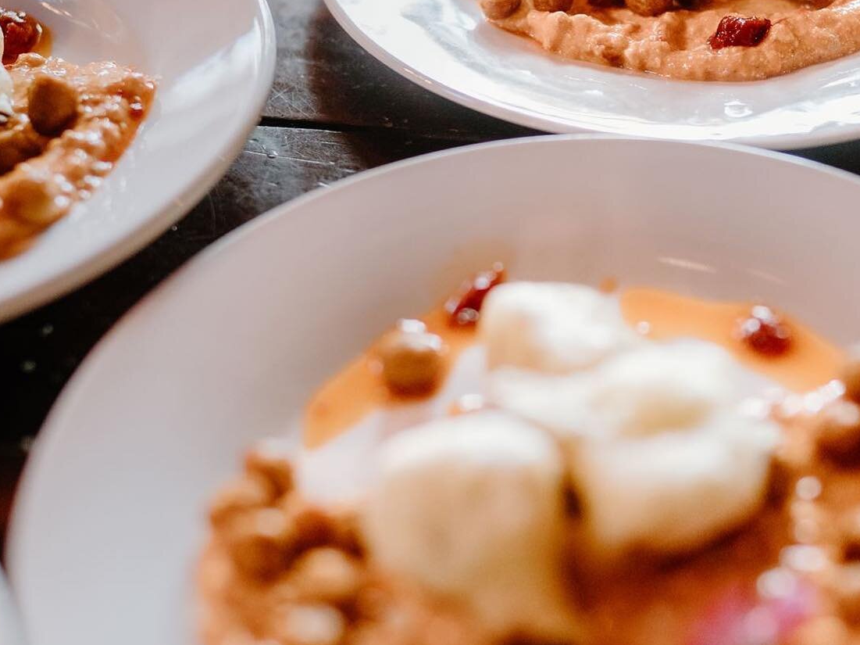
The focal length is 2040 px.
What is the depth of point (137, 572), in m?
0.459
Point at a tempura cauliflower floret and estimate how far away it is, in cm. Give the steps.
Pixel: (650, 442)
Opposite edges: (492, 372), (762, 493)
Apparent size = sqrt((762 - 492)**2 + (493 - 372)**2) = 296 px
True size ~ 6.7 cm
Depth = focal length * true size / apparent size = 2040 * 6.7 / 296 = 46.2 cm
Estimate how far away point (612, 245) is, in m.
0.540
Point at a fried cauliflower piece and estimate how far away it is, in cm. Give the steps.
Pixel: (476, 517)
Opposite edges: (406, 430), (564, 632)
Apparent size = sqrt((564 - 406)**2 + (632 - 430)**2) = 256 px
True size ~ 5.6 cm
Depth = focal length * true size / apparent size = 2040 * 5.6 / 256 = 44.6 cm
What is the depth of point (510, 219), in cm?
54.1
